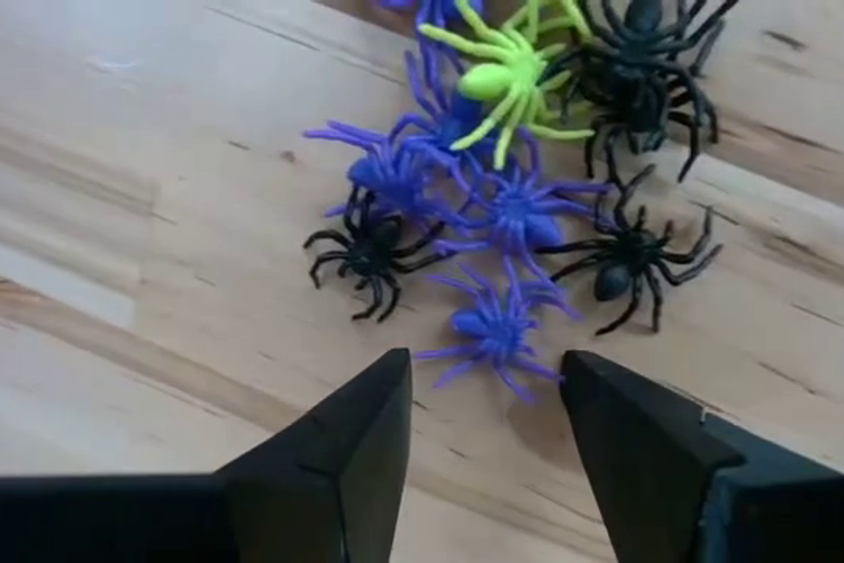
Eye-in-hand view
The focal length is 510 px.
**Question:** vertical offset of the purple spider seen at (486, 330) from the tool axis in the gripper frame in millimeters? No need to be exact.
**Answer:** 6mm up.

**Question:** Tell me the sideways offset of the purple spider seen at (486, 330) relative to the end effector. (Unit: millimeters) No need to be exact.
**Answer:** 3mm left.

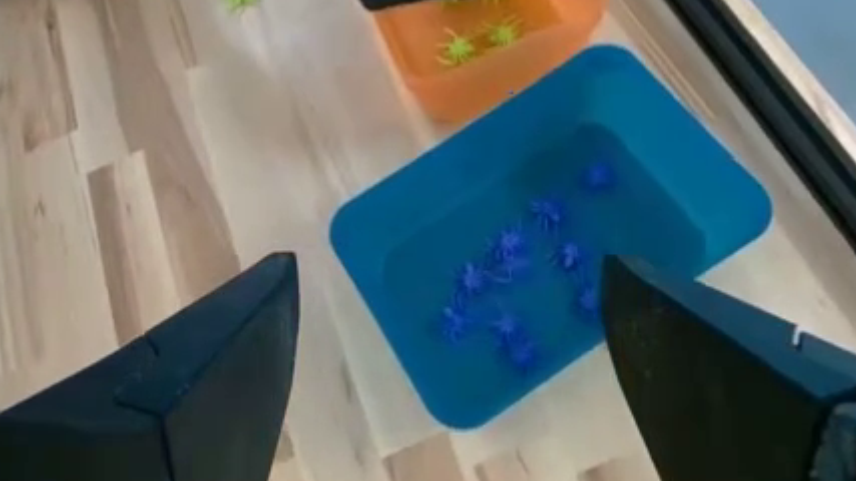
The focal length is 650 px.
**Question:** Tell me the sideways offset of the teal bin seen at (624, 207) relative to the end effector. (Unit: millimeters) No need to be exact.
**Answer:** 118mm right.

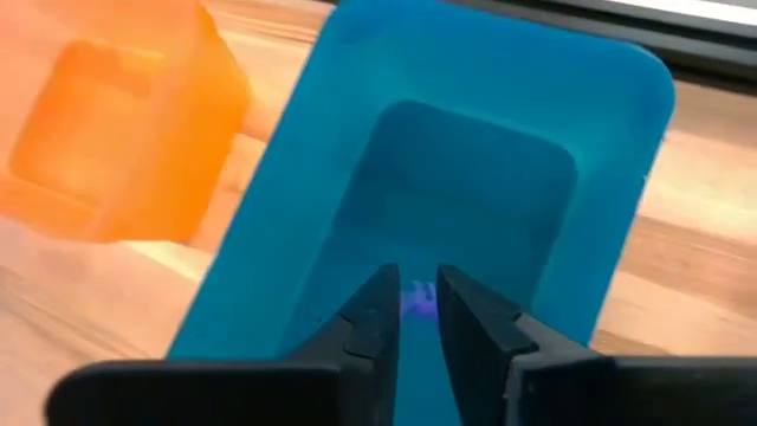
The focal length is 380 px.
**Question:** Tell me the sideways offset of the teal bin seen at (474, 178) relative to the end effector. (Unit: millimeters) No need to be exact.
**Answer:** 34mm right.

